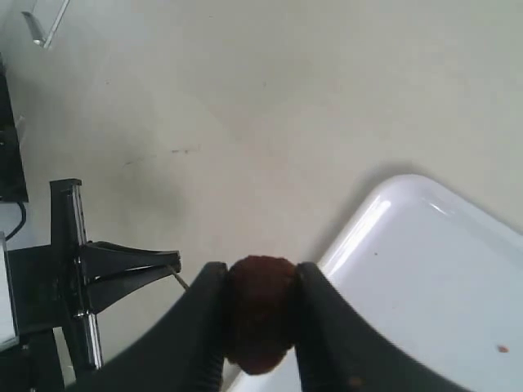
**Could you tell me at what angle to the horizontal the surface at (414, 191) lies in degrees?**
~23°

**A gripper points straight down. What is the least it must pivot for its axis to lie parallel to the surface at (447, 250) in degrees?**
~90°

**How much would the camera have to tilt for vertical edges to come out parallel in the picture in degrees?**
~44°

